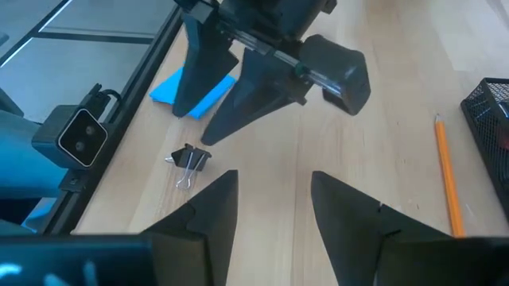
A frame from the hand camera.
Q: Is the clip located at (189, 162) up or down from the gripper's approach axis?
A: down
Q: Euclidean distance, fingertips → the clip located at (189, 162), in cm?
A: about 14.0 centimetres
